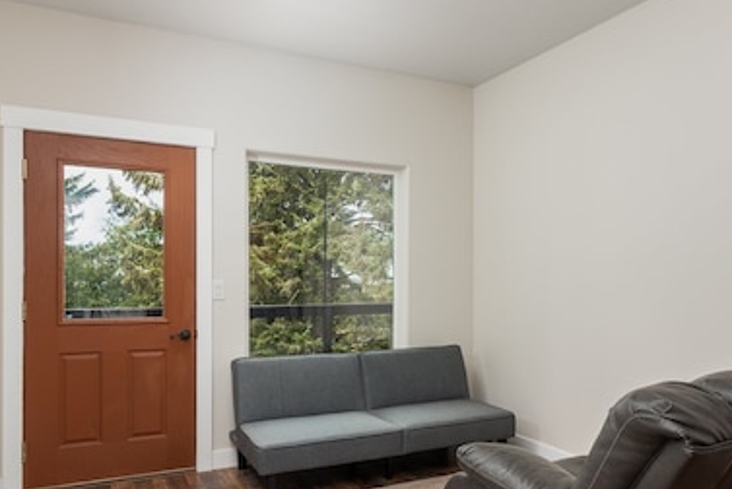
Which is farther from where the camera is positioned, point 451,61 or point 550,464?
point 451,61

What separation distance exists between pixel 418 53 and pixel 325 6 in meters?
0.85

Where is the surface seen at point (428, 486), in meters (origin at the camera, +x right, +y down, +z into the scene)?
(0.38, 1.46, 3.25)

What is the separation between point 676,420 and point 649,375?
2.06 m

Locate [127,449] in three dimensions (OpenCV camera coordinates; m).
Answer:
(-1.45, 1.25, 3.35)

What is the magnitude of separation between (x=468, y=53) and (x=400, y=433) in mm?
2553

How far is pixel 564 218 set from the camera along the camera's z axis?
3.63m

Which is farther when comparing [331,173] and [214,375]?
[331,173]

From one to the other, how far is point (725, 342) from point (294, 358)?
8.02ft

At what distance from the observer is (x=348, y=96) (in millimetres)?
4133

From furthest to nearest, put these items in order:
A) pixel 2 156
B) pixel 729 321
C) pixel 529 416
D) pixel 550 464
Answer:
pixel 529 416 → pixel 2 156 → pixel 729 321 → pixel 550 464

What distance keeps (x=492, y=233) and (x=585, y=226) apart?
93 cm

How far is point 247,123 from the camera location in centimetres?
382

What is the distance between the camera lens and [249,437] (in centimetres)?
309

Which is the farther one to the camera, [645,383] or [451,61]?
[451,61]

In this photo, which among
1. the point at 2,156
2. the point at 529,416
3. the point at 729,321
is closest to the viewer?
the point at 729,321

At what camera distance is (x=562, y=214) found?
144 inches

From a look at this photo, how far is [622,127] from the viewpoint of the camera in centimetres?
326

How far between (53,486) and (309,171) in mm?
2560

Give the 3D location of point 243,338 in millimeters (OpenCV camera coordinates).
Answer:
(-806, 633, 3699)

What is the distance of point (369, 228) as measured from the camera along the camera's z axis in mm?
4334

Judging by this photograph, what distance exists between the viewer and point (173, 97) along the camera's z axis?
3.62m

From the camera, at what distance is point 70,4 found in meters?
3.33
